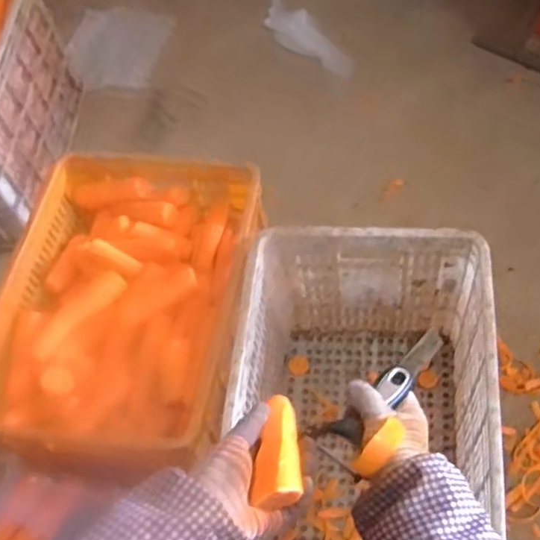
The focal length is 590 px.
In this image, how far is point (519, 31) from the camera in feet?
4.662

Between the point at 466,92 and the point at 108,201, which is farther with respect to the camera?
the point at 466,92

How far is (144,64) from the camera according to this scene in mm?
1590

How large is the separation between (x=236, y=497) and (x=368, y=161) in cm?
101.2

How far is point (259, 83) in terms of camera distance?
1.520 metres

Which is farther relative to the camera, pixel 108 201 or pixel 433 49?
pixel 433 49

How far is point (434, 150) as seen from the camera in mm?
1326

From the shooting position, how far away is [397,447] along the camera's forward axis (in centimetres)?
46.3

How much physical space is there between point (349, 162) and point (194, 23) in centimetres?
58.6

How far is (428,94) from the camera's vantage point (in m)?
1.425

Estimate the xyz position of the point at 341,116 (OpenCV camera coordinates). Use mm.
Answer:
(171, -311, 1426)

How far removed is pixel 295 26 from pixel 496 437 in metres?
1.208

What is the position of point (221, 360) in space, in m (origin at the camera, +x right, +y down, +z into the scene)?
(-0.060, 0.128, 0.807)

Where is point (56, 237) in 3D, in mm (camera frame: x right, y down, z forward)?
(-327, -31, 1049)

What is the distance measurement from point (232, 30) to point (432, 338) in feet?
4.012

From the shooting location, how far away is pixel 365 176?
1312mm

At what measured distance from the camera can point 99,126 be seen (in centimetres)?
149.4

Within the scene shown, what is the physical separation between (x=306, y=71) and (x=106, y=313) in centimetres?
84.6

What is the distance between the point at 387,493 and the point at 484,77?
48.52 inches

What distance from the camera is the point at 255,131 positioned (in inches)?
56.32
